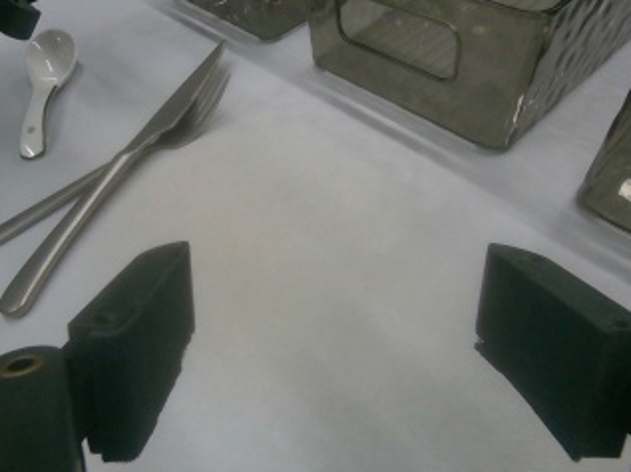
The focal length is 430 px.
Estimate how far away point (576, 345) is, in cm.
7.1
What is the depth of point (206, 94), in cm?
28.3
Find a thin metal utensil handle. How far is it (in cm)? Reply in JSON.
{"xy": [12, 226], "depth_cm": 24.9}
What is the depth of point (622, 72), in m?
0.26
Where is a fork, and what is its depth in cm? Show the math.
Pixel: (208, 80)
Edge pixels: (1, 312), (219, 66)
Size in pixels = sqrt((219 - 1)**2 + (312 - 66)**2) = 329 px
Physical size ~ 20.0 cm
Depth = focal length * physical size / size in pixels = 430 * 20.0 / 329 = 26.1 cm
